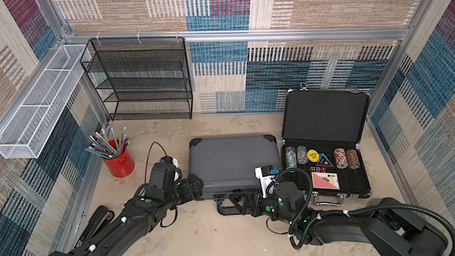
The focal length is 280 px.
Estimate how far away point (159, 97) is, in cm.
117.8
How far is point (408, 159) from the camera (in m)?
1.016
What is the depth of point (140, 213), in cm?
59.5
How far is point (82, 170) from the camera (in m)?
1.091
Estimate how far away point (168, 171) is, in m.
0.693
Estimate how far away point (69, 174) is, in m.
0.991
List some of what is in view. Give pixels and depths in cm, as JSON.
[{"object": "black poker set case", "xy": [326, 129], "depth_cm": 105.9}, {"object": "red metal pencil bucket", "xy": [122, 166], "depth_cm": 97.8}, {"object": "pink playing card deck", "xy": [328, 180], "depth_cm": 98.3}, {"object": "red poker chip stack", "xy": [340, 156], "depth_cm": 102.5}, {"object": "grey poker chip stack", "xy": [301, 151], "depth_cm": 105.0}, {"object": "yellow dealer button", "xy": [313, 155], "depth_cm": 105.3}]
